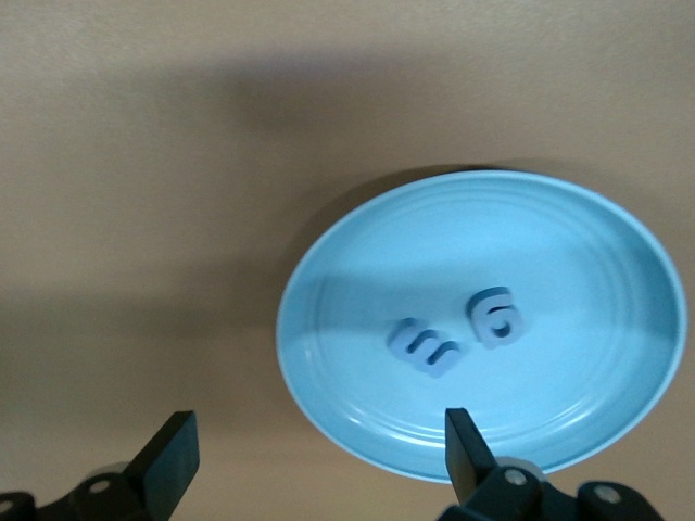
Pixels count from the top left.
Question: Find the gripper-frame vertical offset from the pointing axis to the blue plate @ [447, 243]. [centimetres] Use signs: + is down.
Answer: -6.3

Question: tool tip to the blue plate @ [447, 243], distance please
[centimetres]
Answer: 10.1

